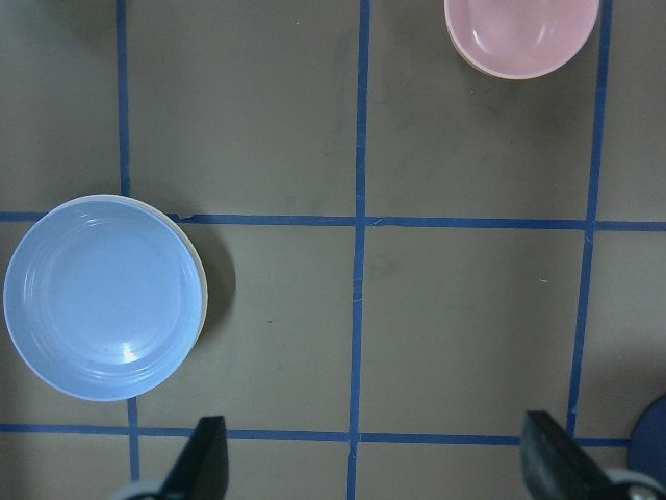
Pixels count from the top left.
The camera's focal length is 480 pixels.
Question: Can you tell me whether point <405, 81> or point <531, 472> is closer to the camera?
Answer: point <531, 472>

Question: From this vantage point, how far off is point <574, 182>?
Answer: 19.5 inches

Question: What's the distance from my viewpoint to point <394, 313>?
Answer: 20.3 inches

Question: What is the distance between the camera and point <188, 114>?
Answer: 19.5 inches

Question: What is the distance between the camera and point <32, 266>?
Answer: 19.7 inches

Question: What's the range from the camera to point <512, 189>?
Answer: 19.6 inches

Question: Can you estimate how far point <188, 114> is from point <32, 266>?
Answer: 8.9 inches

